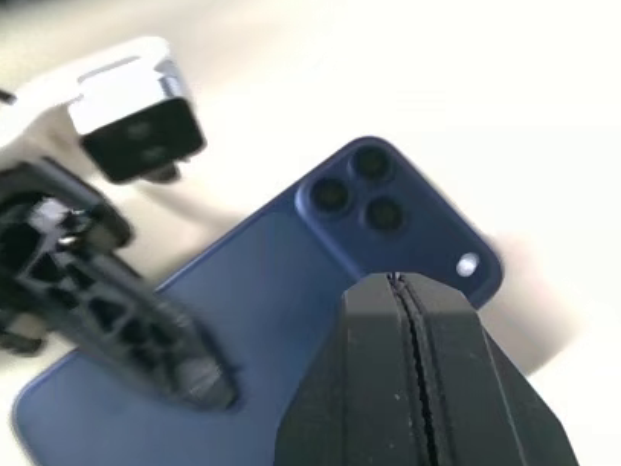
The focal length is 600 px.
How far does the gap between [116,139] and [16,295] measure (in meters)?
0.058

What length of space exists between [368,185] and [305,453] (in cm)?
15.1

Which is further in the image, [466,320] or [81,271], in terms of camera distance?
[81,271]

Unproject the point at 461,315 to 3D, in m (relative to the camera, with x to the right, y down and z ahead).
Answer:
(0.020, 0.011, 0.077)

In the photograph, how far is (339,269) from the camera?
0.658 ft

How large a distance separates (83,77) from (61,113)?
0.048 feet

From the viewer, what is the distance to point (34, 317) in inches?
7.58

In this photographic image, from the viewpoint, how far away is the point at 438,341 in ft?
0.235

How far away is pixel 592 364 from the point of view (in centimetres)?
20.8

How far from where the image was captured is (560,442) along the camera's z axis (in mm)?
62

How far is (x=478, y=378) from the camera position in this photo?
66 mm

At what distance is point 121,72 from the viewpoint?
207 millimetres

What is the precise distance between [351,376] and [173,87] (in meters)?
0.159

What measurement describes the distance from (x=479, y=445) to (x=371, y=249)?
0.141 metres

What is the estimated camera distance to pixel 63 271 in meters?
0.186

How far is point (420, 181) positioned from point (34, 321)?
13.5 cm

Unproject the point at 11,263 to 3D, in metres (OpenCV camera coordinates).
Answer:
(-0.090, 0.009, 0.186)

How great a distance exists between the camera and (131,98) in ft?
0.658

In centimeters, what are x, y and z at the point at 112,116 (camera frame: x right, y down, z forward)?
(-6.3, -3.7, 19.8)

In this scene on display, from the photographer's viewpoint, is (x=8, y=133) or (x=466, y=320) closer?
(x=466, y=320)

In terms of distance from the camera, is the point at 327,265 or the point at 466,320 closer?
the point at 466,320
